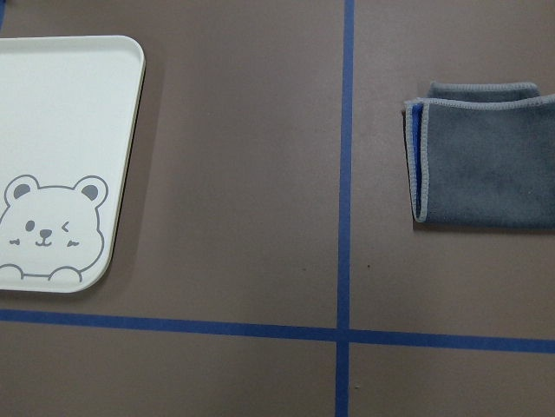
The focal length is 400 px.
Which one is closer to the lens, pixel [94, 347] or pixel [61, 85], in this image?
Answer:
pixel [94, 347]
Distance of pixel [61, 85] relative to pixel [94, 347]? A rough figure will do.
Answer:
27 cm
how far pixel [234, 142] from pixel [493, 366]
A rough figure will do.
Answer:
29 cm
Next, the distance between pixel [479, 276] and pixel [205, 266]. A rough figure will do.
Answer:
23 cm
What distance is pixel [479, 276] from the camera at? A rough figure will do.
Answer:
33 cm
